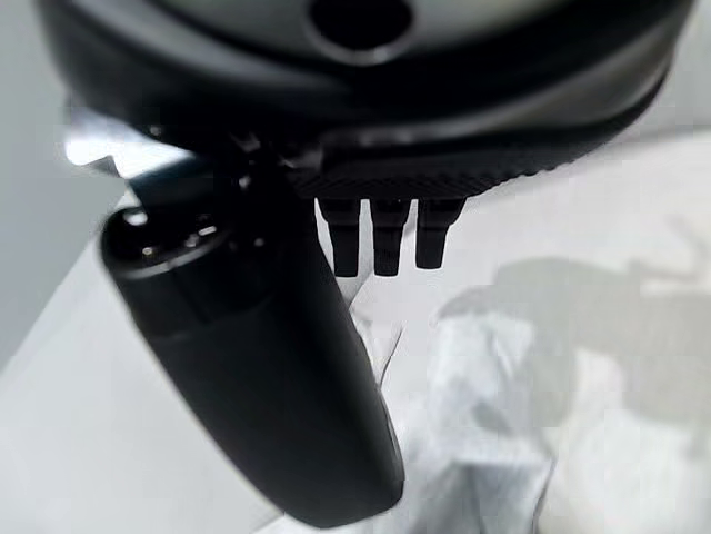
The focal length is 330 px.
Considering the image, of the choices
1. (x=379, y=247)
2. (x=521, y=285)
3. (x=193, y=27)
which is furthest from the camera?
(x=521, y=285)

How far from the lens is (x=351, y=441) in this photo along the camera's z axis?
0.208 ft

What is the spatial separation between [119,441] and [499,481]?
16.52 inches

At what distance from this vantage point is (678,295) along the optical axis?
0.811 ft

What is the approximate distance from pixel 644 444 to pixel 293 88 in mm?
303

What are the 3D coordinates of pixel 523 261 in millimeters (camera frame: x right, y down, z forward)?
(178, -17, 354)

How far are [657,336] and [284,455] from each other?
0.30m

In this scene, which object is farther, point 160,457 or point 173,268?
point 160,457

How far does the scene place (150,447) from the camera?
1.303ft

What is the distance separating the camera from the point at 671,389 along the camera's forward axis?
227 millimetres

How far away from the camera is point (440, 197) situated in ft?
0.26

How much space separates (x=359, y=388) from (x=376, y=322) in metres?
0.42

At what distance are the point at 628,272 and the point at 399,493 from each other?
0.30m

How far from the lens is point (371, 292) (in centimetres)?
53.2

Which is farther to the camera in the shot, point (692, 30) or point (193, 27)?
point (692, 30)

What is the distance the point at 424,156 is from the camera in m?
0.06

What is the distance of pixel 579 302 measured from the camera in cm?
29.5

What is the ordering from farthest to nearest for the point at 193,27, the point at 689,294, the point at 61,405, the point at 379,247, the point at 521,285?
1. the point at 61,405
2. the point at 521,285
3. the point at 689,294
4. the point at 379,247
5. the point at 193,27

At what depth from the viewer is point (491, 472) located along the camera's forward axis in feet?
0.82

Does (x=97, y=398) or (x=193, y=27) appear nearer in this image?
(x=193, y=27)

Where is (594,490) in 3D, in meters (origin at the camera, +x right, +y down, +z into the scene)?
(0.166, 0.146, 0.231)

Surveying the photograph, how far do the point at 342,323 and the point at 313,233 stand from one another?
0.057 feet

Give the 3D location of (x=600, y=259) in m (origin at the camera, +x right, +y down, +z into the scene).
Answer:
(0.218, -0.016, 0.298)
